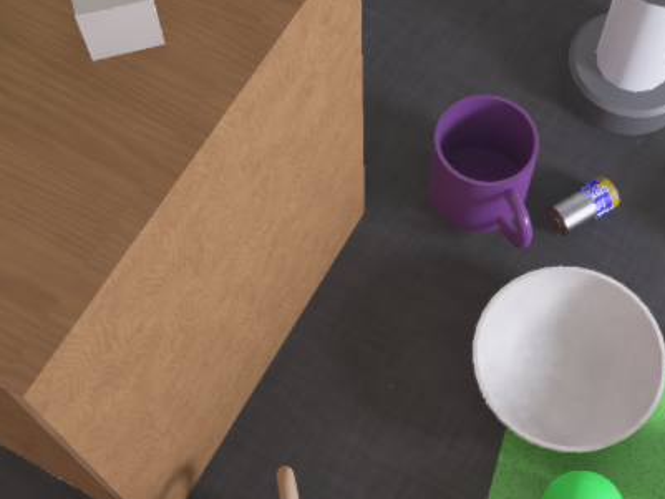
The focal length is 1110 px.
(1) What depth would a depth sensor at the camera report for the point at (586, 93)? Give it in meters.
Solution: 0.867 metres
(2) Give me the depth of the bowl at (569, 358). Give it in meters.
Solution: 0.805 metres
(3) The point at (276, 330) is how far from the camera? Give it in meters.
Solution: 0.789 metres
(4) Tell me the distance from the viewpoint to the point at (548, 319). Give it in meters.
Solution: 0.814 metres
